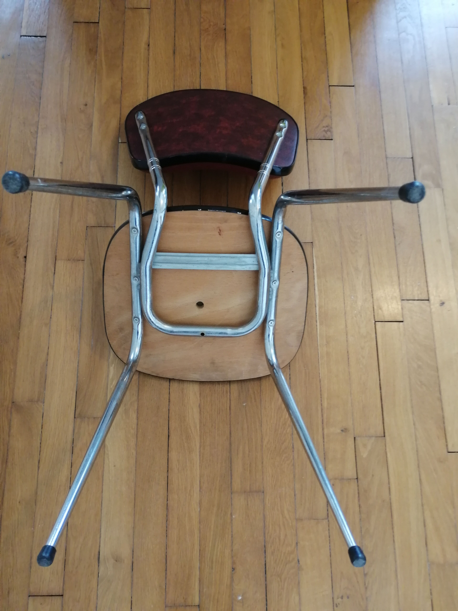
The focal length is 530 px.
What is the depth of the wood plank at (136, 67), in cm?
132.9
